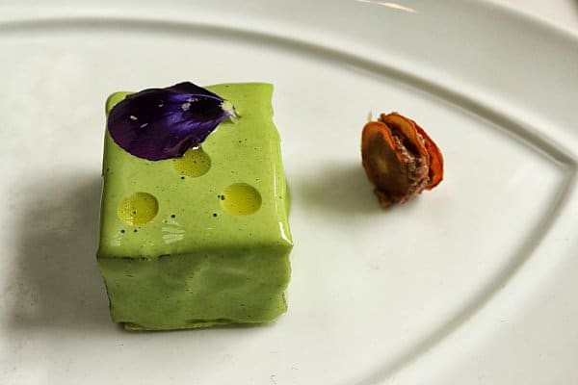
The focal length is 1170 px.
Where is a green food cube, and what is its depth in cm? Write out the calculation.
Pixel: (199, 225)
Endpoints: (147, 329), (267, 85)
Size in pixels = sqrt((267 - 147)^2 + (329 - 85)^2) = 272 px
Physical size: about 6.2 cm
Depth = focal length * physical size / size in pixels = 1170 * 6.2 / 272 = 26.7 cm
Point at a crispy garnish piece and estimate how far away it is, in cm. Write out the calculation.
Pixel: (400, 159)
Endpoints: (380, 115), (417, 194)
Size in pixels = sqrt((417 - 380)^2 + (194 - 115)^2) = 87 px
Physical size: about 2.2 cm
Depth = focal length * physical size / size in pixels = 1170 * 2.2 / 87 = 29.6 cm
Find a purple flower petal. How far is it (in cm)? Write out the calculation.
Pixel: (166, 120)
Endpoints: (109, 132), (231, 111)
Size in pixels = sqrt((231 - 109)^2 + (132 - 111)^2) = 124 px
Physical size: about 2.9 cm
Depth = focal length * physical size / size in pixels = 1170 * 2.9 / 124 = 27.4 cm
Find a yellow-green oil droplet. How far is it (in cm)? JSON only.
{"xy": [241, 199], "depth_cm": 26.4}
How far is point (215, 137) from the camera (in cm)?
27.4
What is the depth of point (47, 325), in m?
0.275
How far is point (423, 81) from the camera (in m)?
0.327
